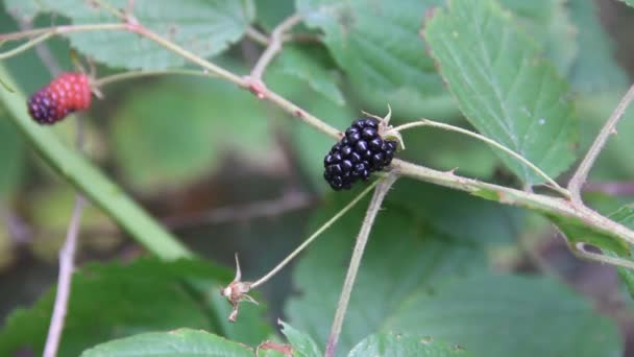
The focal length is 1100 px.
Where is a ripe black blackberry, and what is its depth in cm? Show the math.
Location: (358, 155)
Opposite edges: (327, 182), (380, 135)
Size in pixels = √((380 − 327)² + (182 − 135)²) = 71 px
Physical size ≈ 1.9 cm
Distance = focal length × physical size / size in pixels = 1100 × 1.9 / 71 = 29.4 cm
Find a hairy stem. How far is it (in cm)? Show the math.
Location: (313, 236)
Opposite edges: (251, 288), (378, 182)
Size in pixels = √((378 − 251)² + (288 − 182)²) = 165 px
Physical size ≈ 4.5 cm
Distance = focal length × physical size / size in pixels = 1100 × 4.5 / 165 = 30.0 cm
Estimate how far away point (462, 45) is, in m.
0.342
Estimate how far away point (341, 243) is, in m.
0.443
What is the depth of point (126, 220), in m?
0.409
